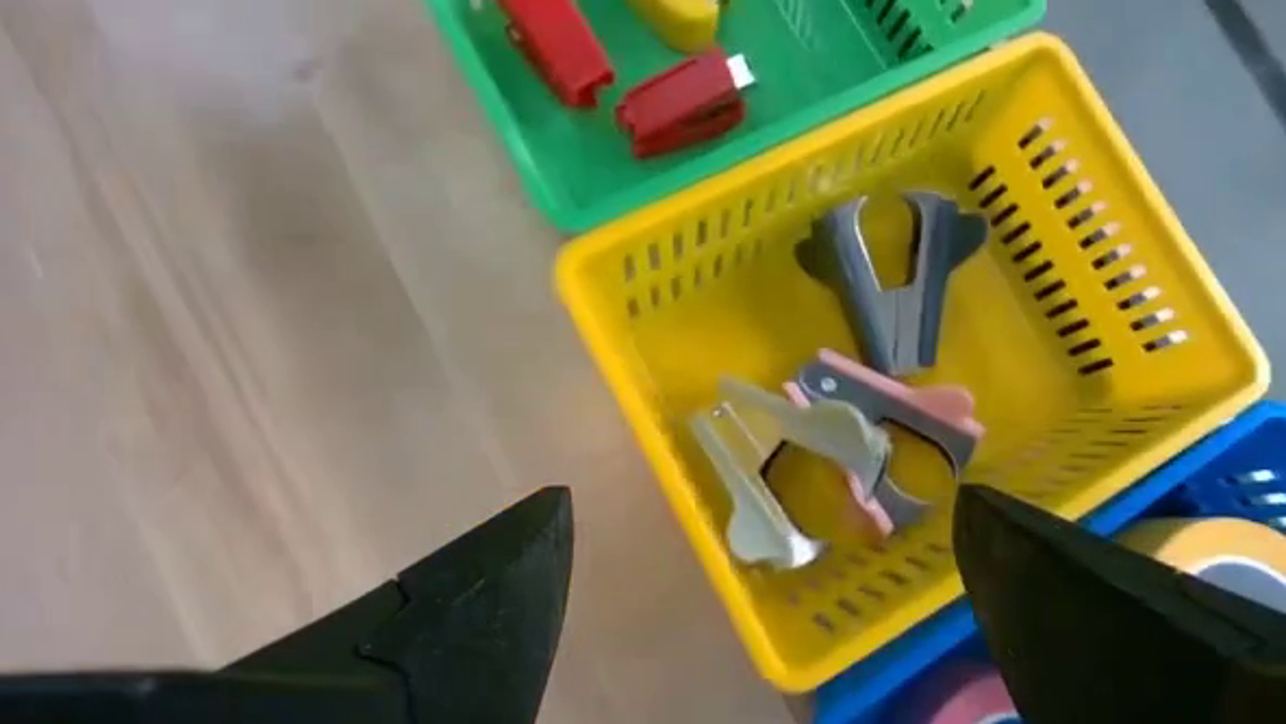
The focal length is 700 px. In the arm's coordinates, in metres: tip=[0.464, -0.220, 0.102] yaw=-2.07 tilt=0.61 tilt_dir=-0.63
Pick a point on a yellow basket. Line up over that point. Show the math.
Yellow basket: pixel (1102, 355)
Going straight down, the gripper lands at: (717, 535)
Error right in the image ≈ 0.119 m
Error up in the image ≈ 0.055 m
Image right, in the arm's axes = (cos(yaw), sin(yaw)) = (cos(-2.07), sin(-2.07)) = (-0.479, -0.878)
Image up, in the arm's axes = (-sin(yaw), cos(yaw)) = (0.878, -0.479)
Move = error right * image right + error up * image up = 0.119 * (-0.479, -0.878) + 0.055 * (0.878, -0.479) = (-0.009, -0.131) m
New position = tip + move = (0.464, -0.220) + (-0.009, -0.131) = (0.455, -0.351) m
Distance to move = sqrt((-0.009)^2 + (-0.131)^2) = 0.131 m
Lined up already (within 0.02 m)? 0.131 >= 0.02, so no
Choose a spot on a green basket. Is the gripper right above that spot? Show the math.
Green basket: pixel (833, 51)
Going straight down, the gripper lands at: (717, 535)
Error right in the image ≈ 0.040 m
Error up in the image ≈ 0.163 m
Image right, in the arm's axes = (cos(yaw), sin(yaw)) = (cos(-2.07), sin(-2.07)) = (-0.479, -0.878)
Image up, in the arm's axes = (-sin(yaw), cos(yaw)) = (0.878, -0.479)
Move = error right * image right + error up * image up = 0.040 * (-0.479, -0.878) + 0.163 * (0.878, -0.479) = (0.124, -0.113) m
New position = tip + move = (0.464, -0.220) + (0.124, -0.113) = (0.588, -0.333) m
Distance to move = sqrt(0.124^2 + (-0.113)^2) = 0.168 m
Lined up (within 0.02 m)? 0.168 >= 0.02, so no
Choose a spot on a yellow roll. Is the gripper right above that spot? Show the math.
Yellow roll: pixel (1232, 553)
Going straight down, the gripper lands at: (717, 535)
Error right in the image ≈ 0.124 m
Error up in the image ≈ -0.005 m
Image right, in the arm's axes = (cos(yaw), sin(yaw)) = (cos(-2.07), sin(-2.07)) = (-0.479, -0.878)
Image up, in the arm's axes = (-sin(yaw), cos(yaw)) = (0.878, -0.479)
Move = error right * image right + error up * image up = 0.124 * (-0.479, -0.878) + (-0.005) * (0.878, -0.479) = (-0.064, -0.106) m
New position = tip + move = (0.464, -0.220) + (-0.064, -0.106) = (0.400, -0.326) m
Distance to move = sqrt((-0.064)^2 + (-0.106)^2) = 0.124 m
Lined up (within 0.02 m)? 0.124 >= 0.02, so no
